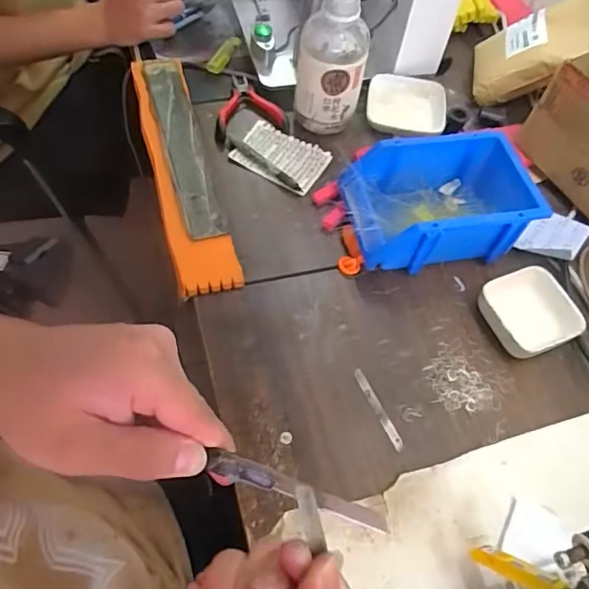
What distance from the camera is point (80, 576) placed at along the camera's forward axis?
34.3cm

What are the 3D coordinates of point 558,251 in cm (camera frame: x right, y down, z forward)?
(28.4, -4.6, 56.9)

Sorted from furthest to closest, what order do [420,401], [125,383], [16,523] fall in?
[420,401], [16,523], [125,383]

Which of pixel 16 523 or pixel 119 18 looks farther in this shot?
pixel 119 18

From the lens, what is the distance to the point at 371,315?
0.531 meters

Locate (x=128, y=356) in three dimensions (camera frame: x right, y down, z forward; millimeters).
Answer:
(-79, 30, 251)

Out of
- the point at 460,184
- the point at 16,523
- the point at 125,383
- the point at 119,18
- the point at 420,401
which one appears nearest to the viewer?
the point at 125,383

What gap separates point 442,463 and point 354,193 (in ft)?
0.936

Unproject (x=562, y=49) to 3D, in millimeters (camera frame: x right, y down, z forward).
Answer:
(333, -304, 658)

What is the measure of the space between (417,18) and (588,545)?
0.604 metres

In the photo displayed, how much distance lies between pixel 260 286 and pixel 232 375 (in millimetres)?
99

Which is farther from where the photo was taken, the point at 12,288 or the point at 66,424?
the point at 12,288

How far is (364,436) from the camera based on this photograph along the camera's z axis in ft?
1.527

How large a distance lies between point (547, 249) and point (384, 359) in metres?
0.227

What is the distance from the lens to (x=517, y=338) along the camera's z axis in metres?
0.506

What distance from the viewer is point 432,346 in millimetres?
519

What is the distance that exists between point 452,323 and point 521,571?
0.767 feet

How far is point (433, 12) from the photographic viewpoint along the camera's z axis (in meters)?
0.655

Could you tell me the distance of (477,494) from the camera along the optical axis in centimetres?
44.4

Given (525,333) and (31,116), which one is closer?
(525,333)

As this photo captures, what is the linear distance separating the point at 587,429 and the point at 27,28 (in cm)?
79.6

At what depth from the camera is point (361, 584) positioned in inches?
16.02

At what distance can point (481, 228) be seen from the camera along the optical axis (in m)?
0.511
